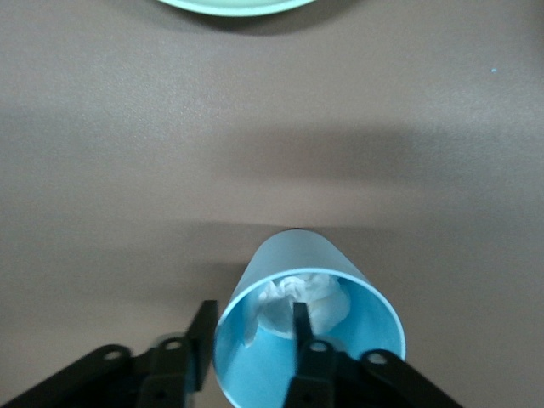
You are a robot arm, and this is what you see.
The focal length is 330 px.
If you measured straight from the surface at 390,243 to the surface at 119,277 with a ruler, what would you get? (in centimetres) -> That's roughly 17.5 cm.
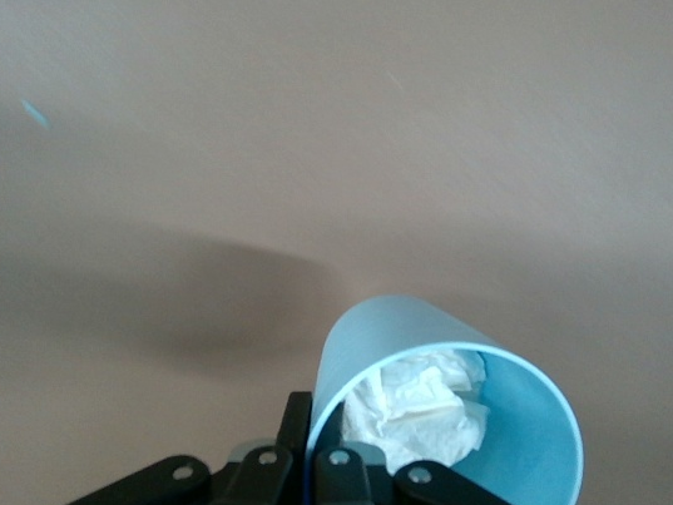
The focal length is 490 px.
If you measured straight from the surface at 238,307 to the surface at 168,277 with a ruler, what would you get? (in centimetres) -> That's roughly 4.1 cm.
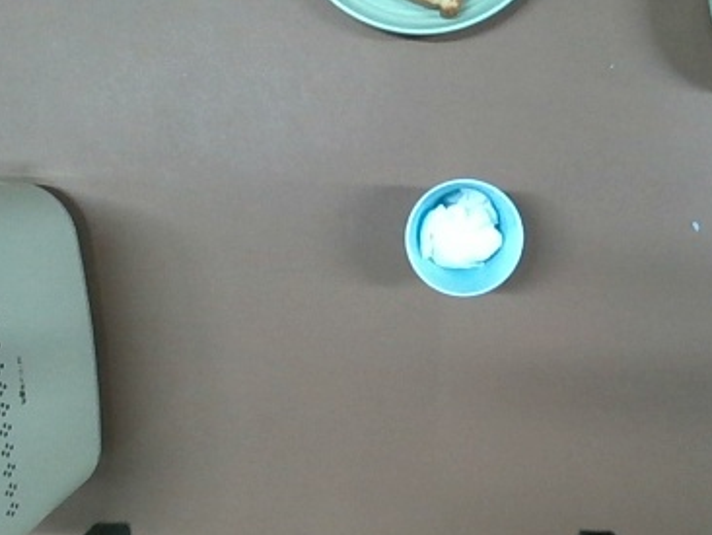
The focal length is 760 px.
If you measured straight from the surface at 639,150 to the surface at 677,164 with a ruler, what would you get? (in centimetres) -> That's roughly 3.1 cm.
